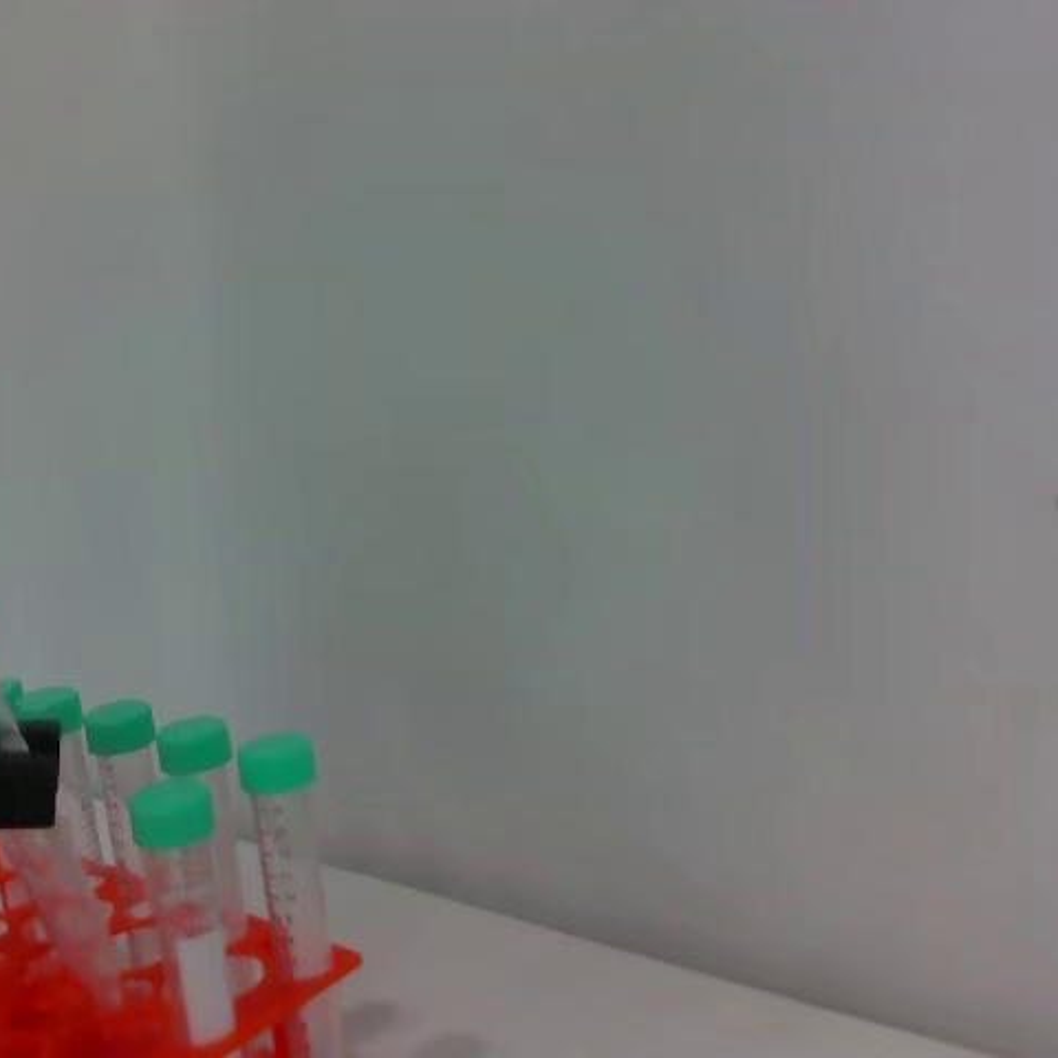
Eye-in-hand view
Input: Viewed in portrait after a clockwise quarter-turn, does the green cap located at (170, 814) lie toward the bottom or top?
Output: top
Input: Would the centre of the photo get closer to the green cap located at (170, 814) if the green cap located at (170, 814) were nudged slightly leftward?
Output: no
